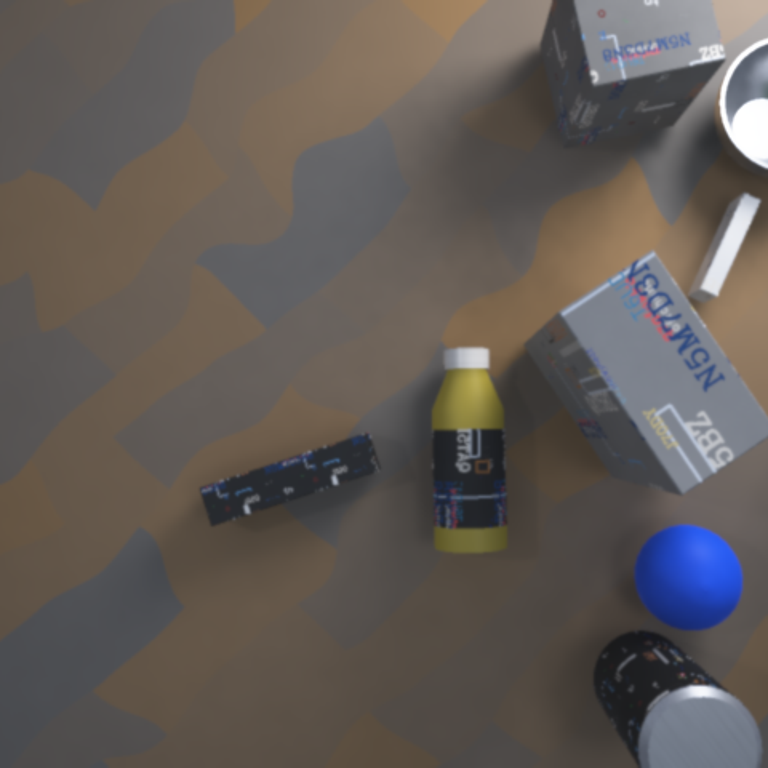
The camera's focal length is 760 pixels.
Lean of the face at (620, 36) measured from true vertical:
90 deg
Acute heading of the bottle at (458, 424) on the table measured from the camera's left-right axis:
89 deg
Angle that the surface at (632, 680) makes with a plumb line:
0 deg
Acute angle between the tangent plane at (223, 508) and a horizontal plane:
0 deg
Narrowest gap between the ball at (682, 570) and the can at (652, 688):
12 mm
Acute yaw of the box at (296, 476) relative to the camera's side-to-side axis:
18 deg
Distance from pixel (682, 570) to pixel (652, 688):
76 mm
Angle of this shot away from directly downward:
5 deg
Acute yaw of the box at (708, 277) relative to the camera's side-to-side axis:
64 deg
